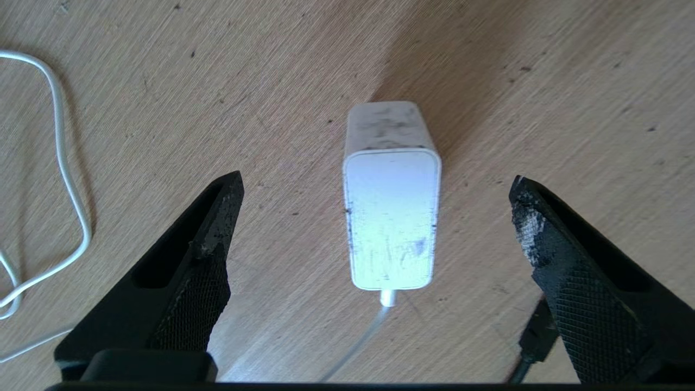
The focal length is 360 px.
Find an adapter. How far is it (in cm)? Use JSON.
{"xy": [392, 217], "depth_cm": 11.1}
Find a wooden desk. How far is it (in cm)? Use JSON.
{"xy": [162, 108], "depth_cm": 15.8}
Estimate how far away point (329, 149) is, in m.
0.158
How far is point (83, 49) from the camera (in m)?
0.154
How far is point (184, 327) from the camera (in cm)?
7.7
